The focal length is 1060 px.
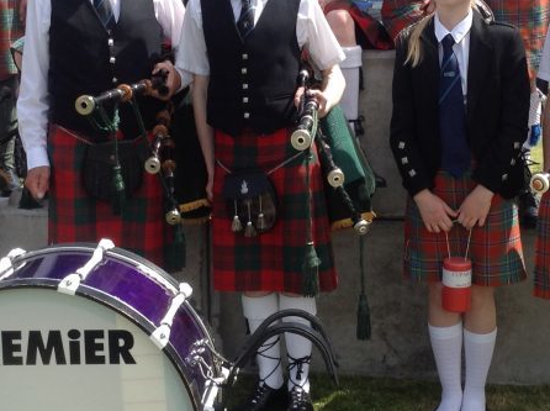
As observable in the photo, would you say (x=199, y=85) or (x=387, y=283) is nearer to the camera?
(x=199, y=85)

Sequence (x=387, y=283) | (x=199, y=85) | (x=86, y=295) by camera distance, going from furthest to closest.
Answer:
(x=387, y=283)
(x=199, y=85)
(x=86, y=295)

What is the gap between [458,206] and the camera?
140 inches

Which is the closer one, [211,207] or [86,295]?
[86,295]

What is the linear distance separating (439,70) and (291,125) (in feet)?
1.73

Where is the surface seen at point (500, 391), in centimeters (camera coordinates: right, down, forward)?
(86, 71, 404)

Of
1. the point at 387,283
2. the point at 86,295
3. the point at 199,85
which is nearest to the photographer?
the point at 86,295

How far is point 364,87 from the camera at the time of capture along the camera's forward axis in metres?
4.19

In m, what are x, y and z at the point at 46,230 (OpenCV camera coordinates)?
(-0.92, 0.10, 4.30)

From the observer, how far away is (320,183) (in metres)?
3.66

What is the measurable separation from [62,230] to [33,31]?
2.31 ft

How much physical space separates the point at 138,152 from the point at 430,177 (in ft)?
3.34

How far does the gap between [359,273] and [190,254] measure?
687mm

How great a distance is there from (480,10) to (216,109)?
95 cm

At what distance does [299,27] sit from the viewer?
352 cm

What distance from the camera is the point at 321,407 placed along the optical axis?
3.94m

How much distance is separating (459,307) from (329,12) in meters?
1.30

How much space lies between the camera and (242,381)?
429 cm

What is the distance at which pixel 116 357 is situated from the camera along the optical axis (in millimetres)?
2557

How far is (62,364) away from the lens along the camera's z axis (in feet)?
8.42

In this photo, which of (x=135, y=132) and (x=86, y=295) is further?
(x=135, y=132)

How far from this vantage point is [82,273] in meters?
2.58

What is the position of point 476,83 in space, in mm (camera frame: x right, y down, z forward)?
(650, -394, 3410)
